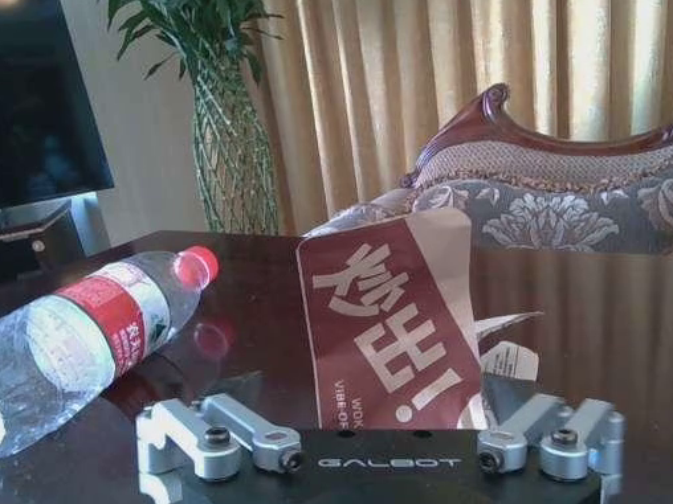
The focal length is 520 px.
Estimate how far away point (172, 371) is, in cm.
32.8
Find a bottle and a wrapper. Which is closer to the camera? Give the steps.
Bottle: pixel (61, 343), depth ≈ 27.2 cm
Wrapper: pixel (392, 330), depth ≈ 21.2 cm
Compare the depths: 21.2 < 27.2
Closer to the camera: wrapper
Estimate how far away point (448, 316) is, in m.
0.212
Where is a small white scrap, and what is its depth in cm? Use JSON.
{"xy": [512, 361], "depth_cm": 27.1}
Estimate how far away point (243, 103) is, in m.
1.961
